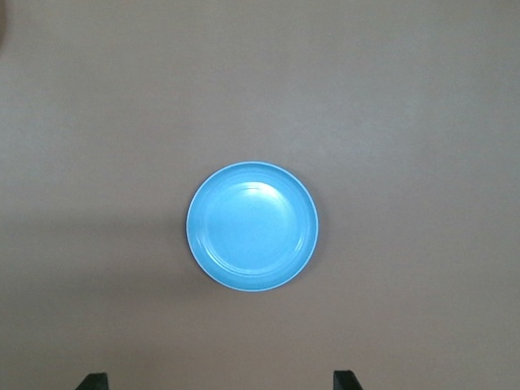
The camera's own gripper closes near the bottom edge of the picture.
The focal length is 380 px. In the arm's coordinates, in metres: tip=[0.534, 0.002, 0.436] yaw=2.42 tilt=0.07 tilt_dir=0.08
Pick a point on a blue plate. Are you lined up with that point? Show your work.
Blue plate: at (252, 227)
Going straight down, the gripper lands at: (250, 231)
Error right in the image ≈ 0.004 m
Error up in the image ≈ 0.006 m
Image right, in the arm's axes = (cos(yaw), sin(yaw)) = (cos(2.42), sin(2.42)) = (-0.751, 0.661)
Image up, in the arm's axes = (-sin(yaw), cos(yaw)) = (-0.661, -0.751)
Move = error right * image right + error up * image up = 0.004 * (-0.751, 0.661) + 0.006 * (-0.661, -0.751) = (-0.007, -0.002) m
Goal = tip + move = (0.534, 0.002) + (-0.007, -0.002) = (0.527, 0.000) m
Length of the move = sqrt((-0.007)^2 + (-0.002)^2) = 0.007 m
Lined up (within 0.02 m)? 0.007 < 0.02, so yes
